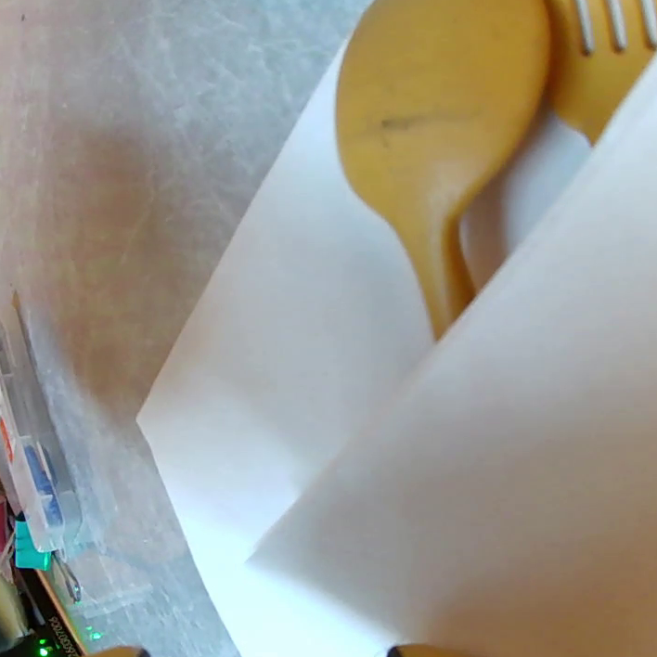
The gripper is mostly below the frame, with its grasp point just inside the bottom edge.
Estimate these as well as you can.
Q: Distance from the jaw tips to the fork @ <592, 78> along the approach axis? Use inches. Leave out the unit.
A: 0.4
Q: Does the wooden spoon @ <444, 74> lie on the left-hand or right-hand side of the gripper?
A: right
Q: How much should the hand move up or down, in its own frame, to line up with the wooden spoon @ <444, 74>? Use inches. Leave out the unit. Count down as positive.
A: -3.3
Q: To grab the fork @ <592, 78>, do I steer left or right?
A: right
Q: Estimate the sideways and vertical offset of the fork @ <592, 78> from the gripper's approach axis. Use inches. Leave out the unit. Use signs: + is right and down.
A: 1.5, -3.3
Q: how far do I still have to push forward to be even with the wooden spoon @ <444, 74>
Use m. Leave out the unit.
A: 0.018
